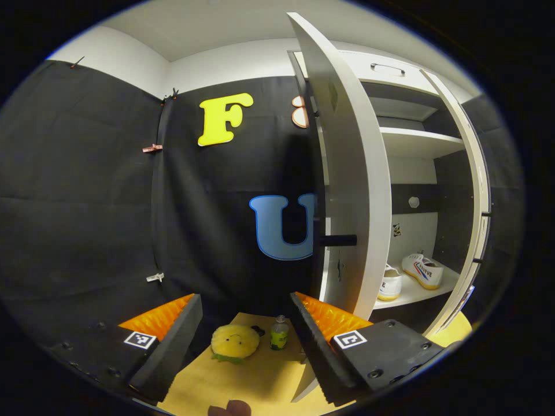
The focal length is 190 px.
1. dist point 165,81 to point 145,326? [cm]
approximately 136.0 cm
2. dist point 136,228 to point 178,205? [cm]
approximately 22.7 cm
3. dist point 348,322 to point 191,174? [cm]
approximately 80.3 cm
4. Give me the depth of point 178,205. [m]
approximately 0.737 m
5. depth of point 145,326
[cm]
approximately 6.8 cm
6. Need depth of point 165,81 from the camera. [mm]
approximately 743 mm
